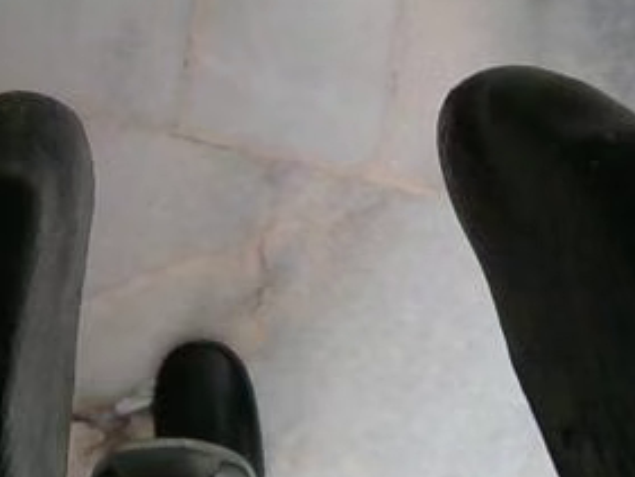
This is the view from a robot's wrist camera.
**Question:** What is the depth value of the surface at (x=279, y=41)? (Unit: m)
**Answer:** About 0.664 m

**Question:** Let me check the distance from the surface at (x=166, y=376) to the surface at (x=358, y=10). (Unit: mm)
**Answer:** About 297 mm

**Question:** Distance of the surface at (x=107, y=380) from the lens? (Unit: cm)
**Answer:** About 64.7 cm

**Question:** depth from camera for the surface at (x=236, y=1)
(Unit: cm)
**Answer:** About 66.2 cm

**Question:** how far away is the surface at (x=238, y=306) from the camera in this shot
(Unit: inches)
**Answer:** About 25.8 in

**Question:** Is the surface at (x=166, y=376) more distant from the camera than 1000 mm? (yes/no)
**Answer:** No

